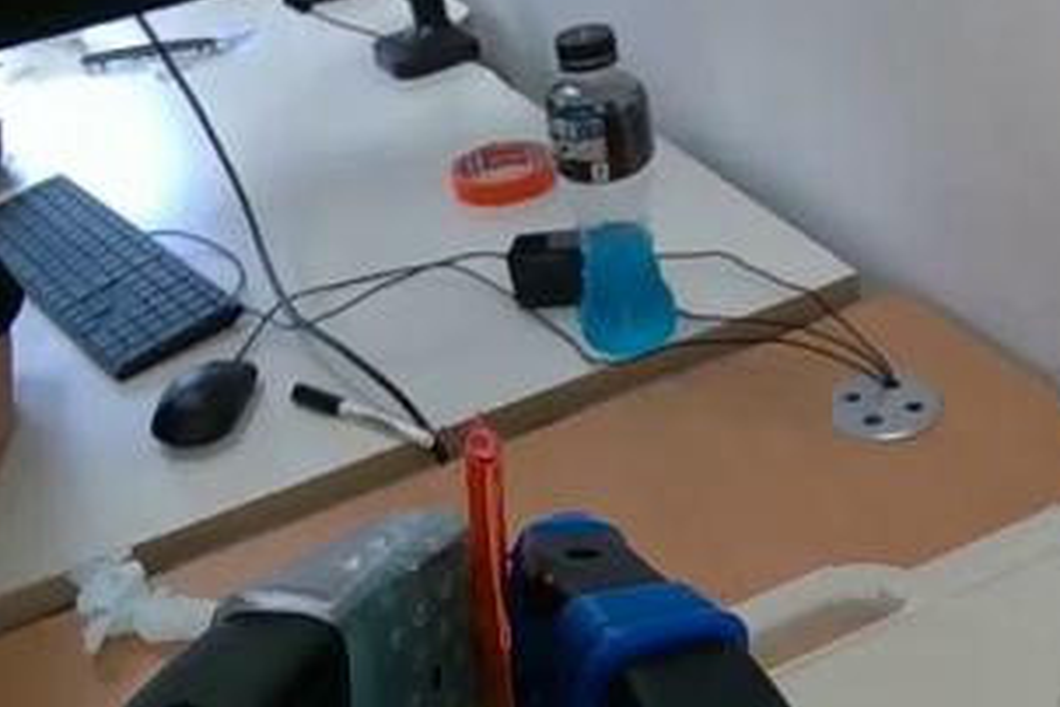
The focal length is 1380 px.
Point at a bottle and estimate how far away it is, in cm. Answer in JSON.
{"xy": [596, 106], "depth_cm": 87.7}
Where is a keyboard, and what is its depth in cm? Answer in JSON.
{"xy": [99, 278], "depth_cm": 116.7}
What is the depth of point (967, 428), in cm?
88.2
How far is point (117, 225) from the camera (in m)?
1.25
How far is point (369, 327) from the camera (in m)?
1.06
